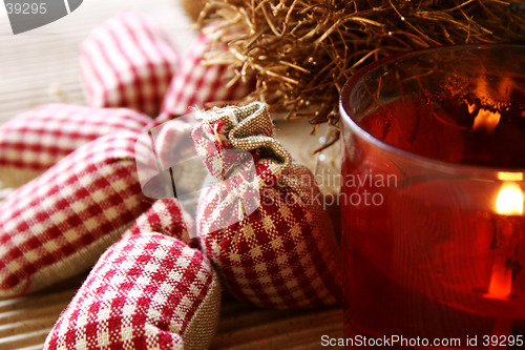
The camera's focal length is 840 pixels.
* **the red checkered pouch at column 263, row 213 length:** 6 cm
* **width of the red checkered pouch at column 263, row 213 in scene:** 4 cm
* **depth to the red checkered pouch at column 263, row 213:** 23 cm
